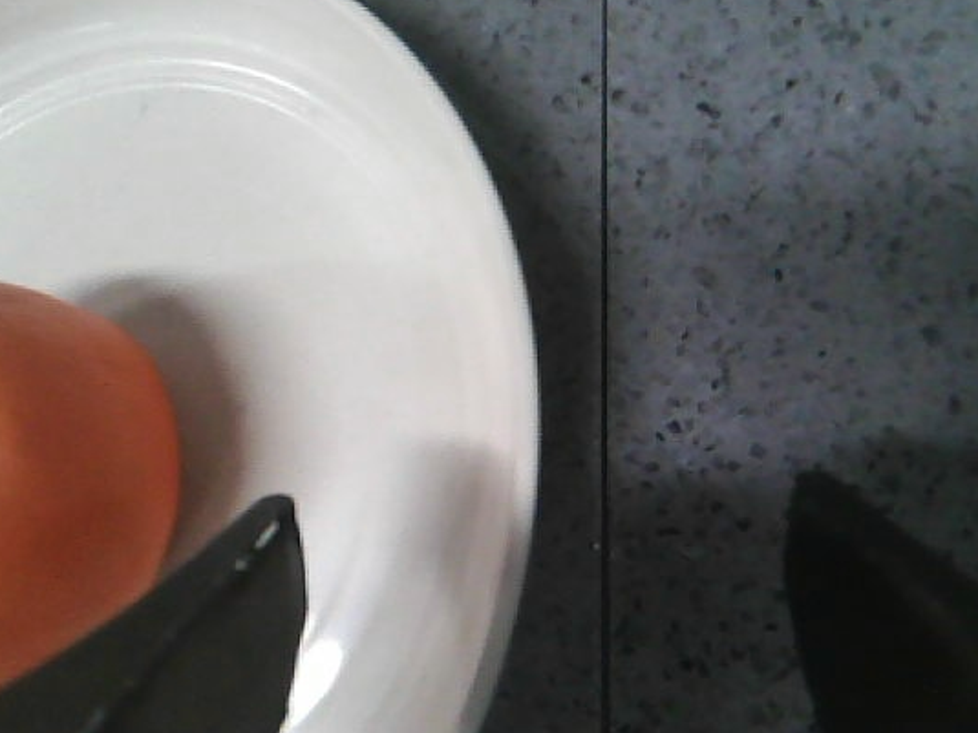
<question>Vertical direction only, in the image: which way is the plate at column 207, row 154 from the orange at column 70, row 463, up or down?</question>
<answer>Up.</answer>
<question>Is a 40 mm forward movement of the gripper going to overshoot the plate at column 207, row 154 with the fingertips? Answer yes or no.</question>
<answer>No.</answer>
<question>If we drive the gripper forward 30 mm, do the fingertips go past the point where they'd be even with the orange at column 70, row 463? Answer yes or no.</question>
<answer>Yes.</answer>
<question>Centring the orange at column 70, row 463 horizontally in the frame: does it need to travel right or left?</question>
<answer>Right.</answer>
